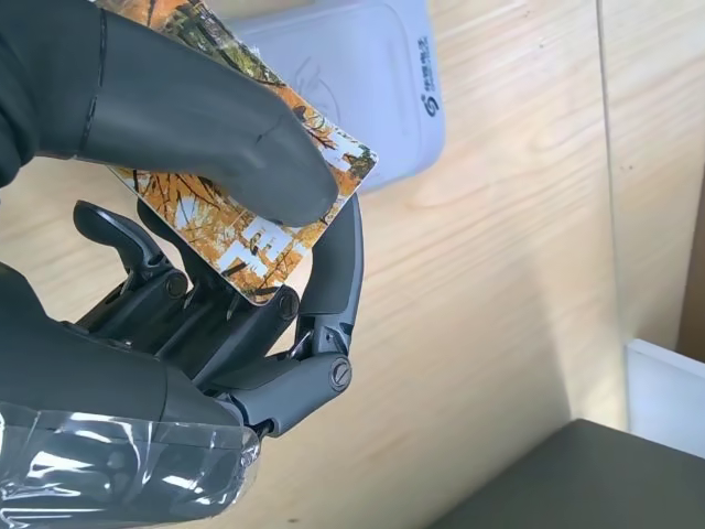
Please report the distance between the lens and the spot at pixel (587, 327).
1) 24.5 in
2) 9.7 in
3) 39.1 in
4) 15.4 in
4) 15.4 in
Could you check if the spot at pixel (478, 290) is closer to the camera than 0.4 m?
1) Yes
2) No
1) Yes
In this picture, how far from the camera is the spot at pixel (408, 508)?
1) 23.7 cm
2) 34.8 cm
2) 34.8 cm
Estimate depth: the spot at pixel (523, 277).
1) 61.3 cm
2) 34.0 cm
2) 34.0 cm
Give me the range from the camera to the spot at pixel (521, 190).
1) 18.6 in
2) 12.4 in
2) 12.4 in
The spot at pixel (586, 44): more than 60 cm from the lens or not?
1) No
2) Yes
1) No
